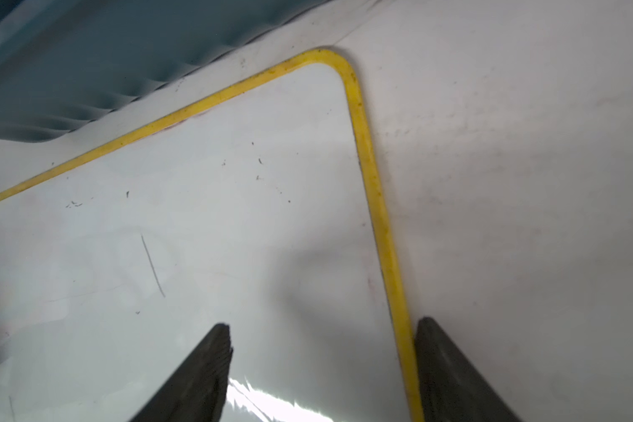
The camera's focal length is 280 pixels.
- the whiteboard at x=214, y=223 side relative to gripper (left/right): Left
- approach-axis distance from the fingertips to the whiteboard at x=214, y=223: 0.054 m
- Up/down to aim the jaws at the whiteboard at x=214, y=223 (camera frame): Up
